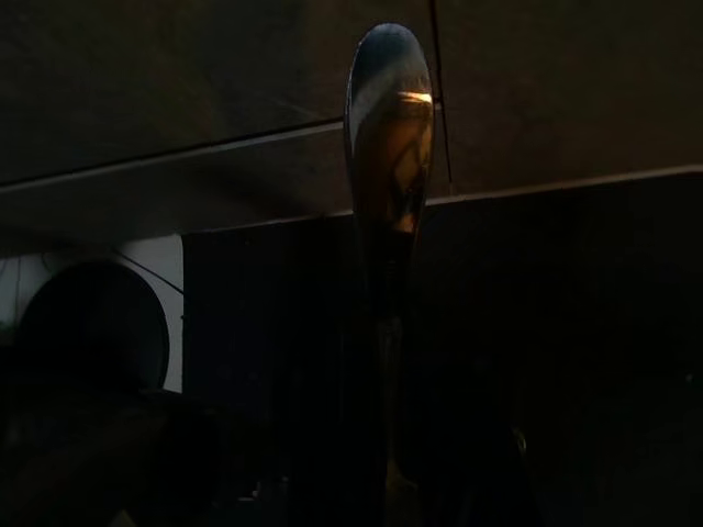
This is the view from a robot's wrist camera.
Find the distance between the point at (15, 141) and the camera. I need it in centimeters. 37.1 cm
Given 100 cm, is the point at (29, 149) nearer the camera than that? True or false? true
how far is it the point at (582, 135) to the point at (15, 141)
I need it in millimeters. 506 mm
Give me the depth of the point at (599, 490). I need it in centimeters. 52.3 cm
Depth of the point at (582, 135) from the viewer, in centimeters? 42.2 cm
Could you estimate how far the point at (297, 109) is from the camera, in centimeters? 34.6 cm
